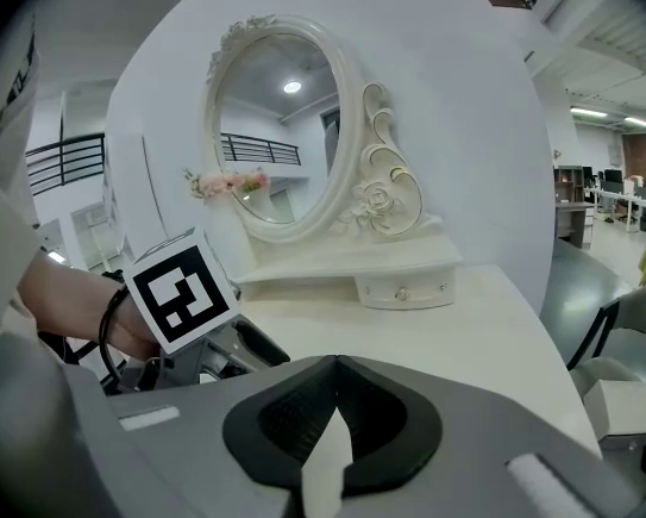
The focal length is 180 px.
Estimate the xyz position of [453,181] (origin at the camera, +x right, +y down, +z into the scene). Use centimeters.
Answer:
(25.7, -15.7, 28.9)

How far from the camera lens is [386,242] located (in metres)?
0.386

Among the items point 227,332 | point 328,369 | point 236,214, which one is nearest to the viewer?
point 328,369

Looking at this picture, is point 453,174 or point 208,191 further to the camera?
point 208,191

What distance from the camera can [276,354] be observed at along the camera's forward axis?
0.716 ft

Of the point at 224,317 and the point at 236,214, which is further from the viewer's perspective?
the point at 236,214

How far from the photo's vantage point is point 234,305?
0.128 m

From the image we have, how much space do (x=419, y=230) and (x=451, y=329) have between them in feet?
0.680

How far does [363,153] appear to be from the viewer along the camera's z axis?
334mm

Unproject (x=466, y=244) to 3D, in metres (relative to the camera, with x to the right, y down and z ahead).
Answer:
(0.310, -0.033, 0.319)

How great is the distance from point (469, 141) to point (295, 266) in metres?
0.464

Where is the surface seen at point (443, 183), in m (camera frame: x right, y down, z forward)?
(0.236, -0.152, 0.298)

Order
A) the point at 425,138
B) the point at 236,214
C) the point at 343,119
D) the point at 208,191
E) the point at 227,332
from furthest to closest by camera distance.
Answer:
the point at 236,214
the point at 208,191
the point at 343,119
the point at 425,138
the point at 227,332

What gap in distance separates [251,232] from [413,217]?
45.7 centimetres

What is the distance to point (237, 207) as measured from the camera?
1.743 feet

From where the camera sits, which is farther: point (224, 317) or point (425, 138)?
point (425, 138)

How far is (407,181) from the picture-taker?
317 millimetres

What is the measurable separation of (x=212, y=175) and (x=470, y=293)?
677 mm

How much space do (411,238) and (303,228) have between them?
0.856 feet

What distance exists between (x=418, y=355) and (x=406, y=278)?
4.68 inches

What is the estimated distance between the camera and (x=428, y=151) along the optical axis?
0.943 feet

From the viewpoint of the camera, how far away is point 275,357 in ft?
0.714

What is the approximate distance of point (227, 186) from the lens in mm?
474
